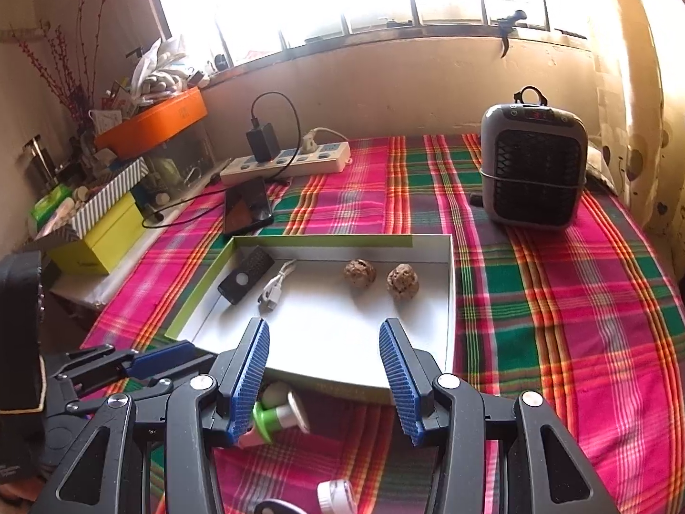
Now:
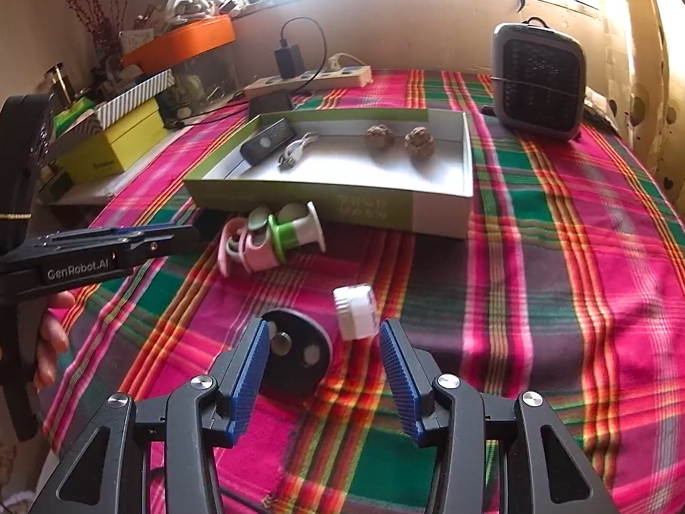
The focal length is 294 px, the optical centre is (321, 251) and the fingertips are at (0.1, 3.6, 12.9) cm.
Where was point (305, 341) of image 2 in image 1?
out of view
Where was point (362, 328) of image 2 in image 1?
out of view
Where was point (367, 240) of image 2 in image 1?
[348, 415]
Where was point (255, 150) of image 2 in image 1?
[233, 289]
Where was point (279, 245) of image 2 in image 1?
[265, 431]
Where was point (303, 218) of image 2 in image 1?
[284, 407]
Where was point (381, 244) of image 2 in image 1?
[362, 421]
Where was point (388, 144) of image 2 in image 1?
[369, 282]
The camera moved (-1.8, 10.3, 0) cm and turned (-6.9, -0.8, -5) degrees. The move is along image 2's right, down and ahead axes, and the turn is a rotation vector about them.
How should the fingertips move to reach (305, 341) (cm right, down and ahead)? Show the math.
In image 1: out of view, so can't triangulate
Depth by eye ≈ 13.5 cm
Right of the camera ≈ -0.7 cm
Down from the camera ≈ 4.3 cm
From the fingertips = (right, down, depth) − fingertips = (-0.7, 4.3, 13.5) − (0.1, 3.6, 12.9) = (-0.8, 0.7, 0.6) cm
Between the fingers? yes
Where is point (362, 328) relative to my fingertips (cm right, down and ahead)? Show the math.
In image 1: out of view, so can't triangulate
Depth by eye ≈ 13.7 cm
Right of the camera = (x − centre x) × depth / focal length = (362 − 321) × 13.7 / 294 = 1.9 cm
Down from the camera = (y − centre y) × depth / focal length = (328 − 251) × 13.7 / 294 = 3.6 cm
From the fingertips = (right, down, depth) − fingertips = (1.9, 3.6, 13.7) − (0.1, 3.6, 12.9) = (1.8, 0.0, 0.8) cm
Between the fingers? maybe
